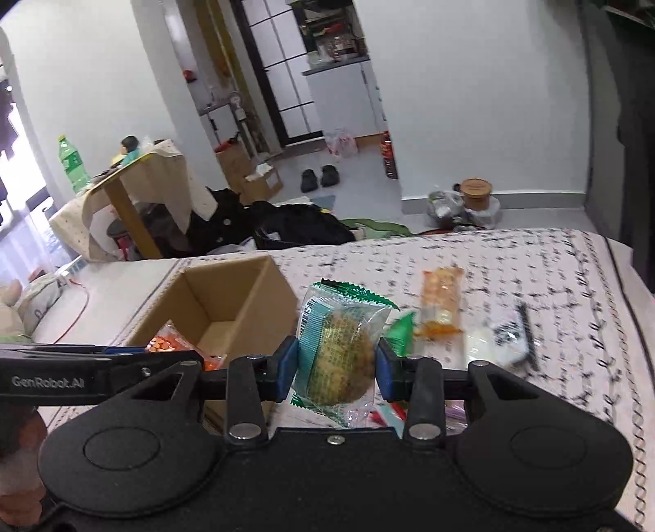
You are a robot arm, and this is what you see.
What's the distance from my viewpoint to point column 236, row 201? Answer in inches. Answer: Roughly 60.0 inches
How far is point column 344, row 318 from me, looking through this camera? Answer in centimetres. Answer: Roughly 12.7 centimetres
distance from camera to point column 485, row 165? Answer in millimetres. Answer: Roughly 1153 millimetres
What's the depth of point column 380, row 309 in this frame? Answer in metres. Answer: Roughly 0.131 metres
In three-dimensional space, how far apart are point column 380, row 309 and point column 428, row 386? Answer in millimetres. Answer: Roughly 57 millimetres
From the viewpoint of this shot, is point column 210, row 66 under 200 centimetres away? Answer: No
